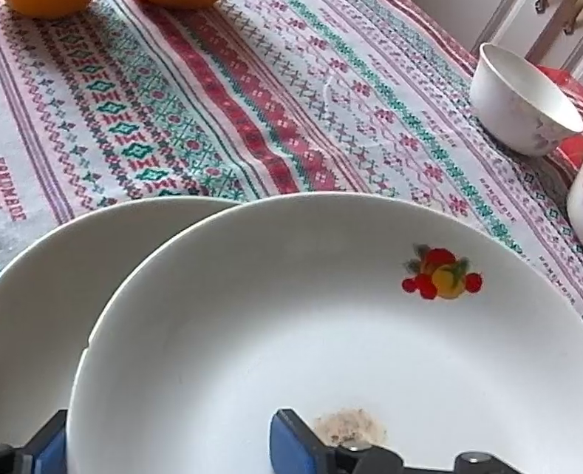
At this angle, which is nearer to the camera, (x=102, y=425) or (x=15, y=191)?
(x=102, y=425)

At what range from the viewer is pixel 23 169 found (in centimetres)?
22.8

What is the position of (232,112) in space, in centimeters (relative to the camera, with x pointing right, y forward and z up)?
(-3.2, 31.2, 7.2)

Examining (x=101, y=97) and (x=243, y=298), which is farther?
(x=101, y=97)

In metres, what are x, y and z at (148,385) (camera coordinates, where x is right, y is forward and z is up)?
(-0.039, 0.146, -0.041)

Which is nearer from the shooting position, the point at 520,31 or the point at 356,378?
the point at 356,378

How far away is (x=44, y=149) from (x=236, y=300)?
0.133 metres

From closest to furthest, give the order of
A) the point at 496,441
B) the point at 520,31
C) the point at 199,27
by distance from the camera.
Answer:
the point at 496,441, the point at 199,27, the point at 520,31

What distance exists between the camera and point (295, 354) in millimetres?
178

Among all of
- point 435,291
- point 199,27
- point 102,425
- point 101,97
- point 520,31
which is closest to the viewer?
point 102,425

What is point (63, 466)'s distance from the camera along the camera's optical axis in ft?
0.367

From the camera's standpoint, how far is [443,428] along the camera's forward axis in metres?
0.175

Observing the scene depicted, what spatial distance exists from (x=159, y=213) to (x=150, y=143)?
9.0cm

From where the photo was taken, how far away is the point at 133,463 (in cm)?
13.1

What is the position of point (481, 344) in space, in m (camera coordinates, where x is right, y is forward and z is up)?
(0.072, 0.195, -0.038)

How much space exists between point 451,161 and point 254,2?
0.202m

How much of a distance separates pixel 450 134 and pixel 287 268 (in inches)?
10.72

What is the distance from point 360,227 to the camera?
0.199 m

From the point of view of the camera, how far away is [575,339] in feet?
0.581

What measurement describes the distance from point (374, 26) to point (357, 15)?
0.020 metres

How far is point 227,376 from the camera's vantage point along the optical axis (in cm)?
16.5

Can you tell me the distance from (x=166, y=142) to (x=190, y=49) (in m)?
0.098

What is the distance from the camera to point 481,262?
19.9 cm
